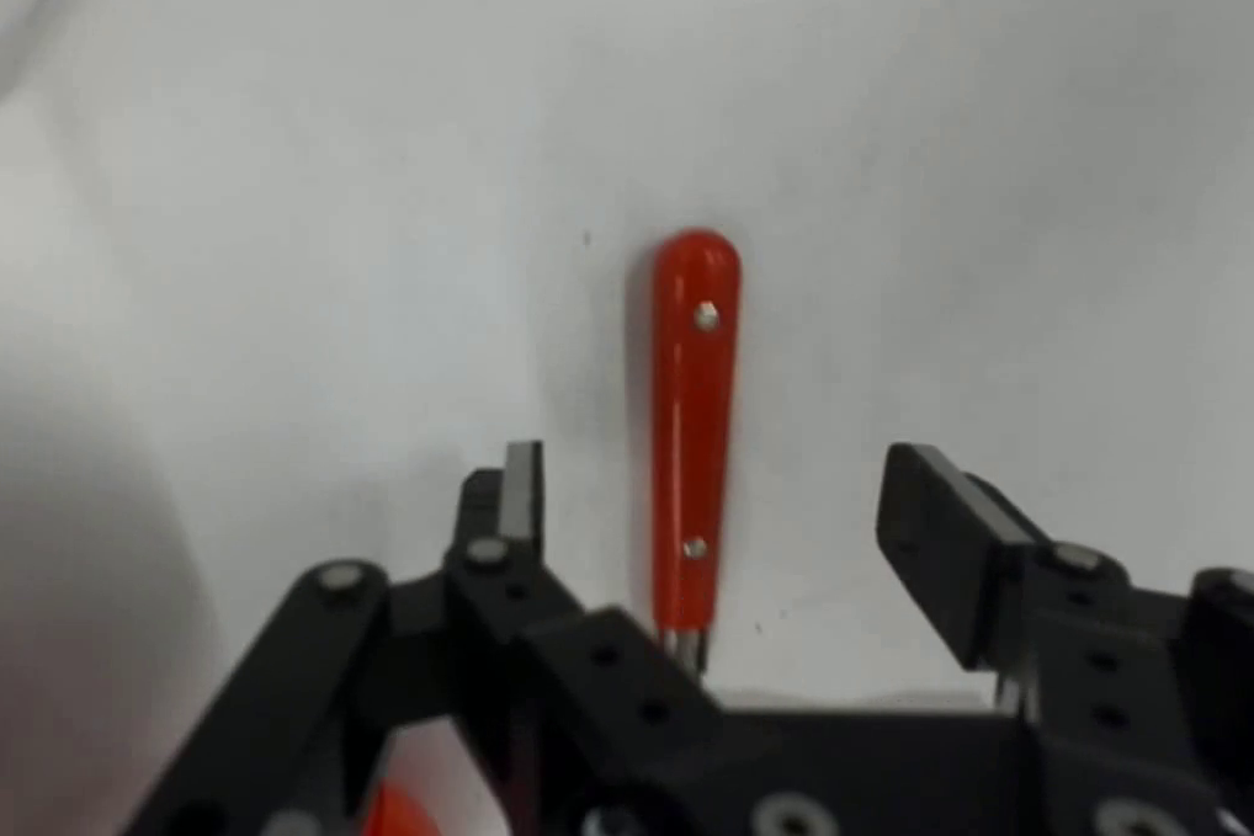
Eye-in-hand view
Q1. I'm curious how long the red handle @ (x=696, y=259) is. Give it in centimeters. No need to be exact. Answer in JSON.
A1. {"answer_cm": 9}

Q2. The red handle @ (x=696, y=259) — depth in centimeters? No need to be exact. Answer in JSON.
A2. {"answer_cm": 18}

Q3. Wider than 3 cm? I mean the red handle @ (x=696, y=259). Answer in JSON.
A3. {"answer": false}

